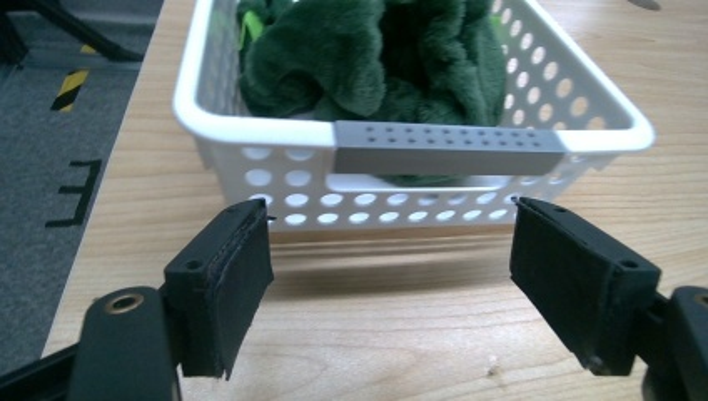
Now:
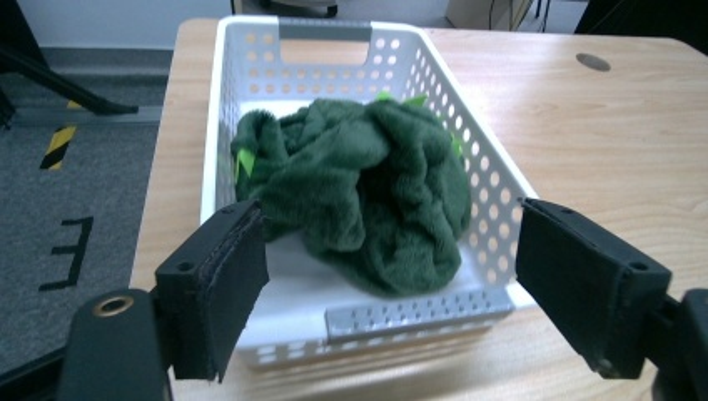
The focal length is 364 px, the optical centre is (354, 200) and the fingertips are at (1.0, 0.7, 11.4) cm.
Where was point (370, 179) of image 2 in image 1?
[394, 45]
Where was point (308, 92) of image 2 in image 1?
out of view
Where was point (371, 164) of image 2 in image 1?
[399, 0]
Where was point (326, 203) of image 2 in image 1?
[343, 32]
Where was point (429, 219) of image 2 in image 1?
[461, 83]
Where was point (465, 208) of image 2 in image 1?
[499, 91]
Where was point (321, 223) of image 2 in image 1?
[335, 63]
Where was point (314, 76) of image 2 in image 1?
out of view
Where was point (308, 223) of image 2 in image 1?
[319, 64]
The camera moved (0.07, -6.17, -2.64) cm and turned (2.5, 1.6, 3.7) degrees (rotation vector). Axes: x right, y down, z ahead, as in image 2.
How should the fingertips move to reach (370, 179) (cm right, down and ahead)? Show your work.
Same point in image 1: (394, 45)
Lens distortion: small
With the camera's turn undone = (394, 45) rotated by (-2.5, -1.6, -3.7) degrees = (374, 62)
Disparity in y = 62 - 179 = -117 px
Pixels from centre = 62 - 200 = -138 px
Depth = (focal length · move down - pixels from centre · move ahead) / disparity = (364 · (-6.17) - (-138) · (-2.64)) / (-117) = (-2245.88 - 364.32) / (-117) = -2610.2 / (-117) = 22.3 cm
Right of the camera = (x - centre x) · depth / focal length = (370 - 354) · 22.3 / 364 = 1.0 cm
Down from the camera = (y - centre y) · depth / focal length = (179 - 200) · 22.3 / 364 = -1.3 cm
Offset = (right, down, depth) - fingertips = (1.0, -1.3, 22.3) - (1.0, 0.7, 11.4) = (0.0, -2.0, 10.9) cm
Would closing now pinch that exact spot? no
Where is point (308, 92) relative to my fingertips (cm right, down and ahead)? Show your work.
Same point in image 1: out of view, so can't triangulate
Depth ≈ 34.0 cm
Right of the camera = (x - centre x) · depth / focal length = (308 - 354) · 34.0 / 364 = -4.3 cm
Down from the camera = (y - centre y) · depth / focal length = (92 - 200) · 34.0 / 364 = -10.1 cm
Offset = (right, down, depth) - fingertips = (-4.3, -10.1, 34.0) - (1.0, 0.7, 11.4) = (-5.3, -10.8, 22.6) cm
Would closing now pinch that exact spot? no
